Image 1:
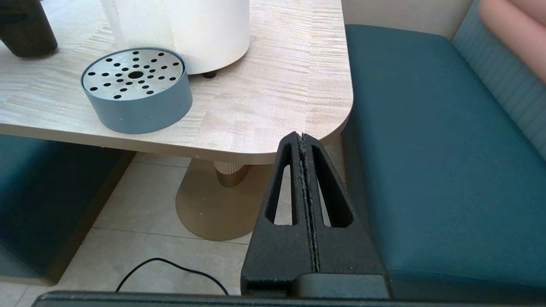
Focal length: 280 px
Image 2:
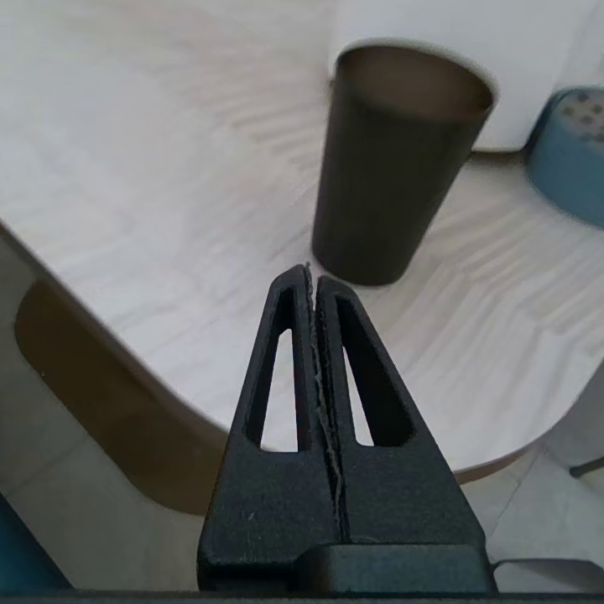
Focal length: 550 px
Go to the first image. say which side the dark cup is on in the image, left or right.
left
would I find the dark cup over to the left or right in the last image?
right
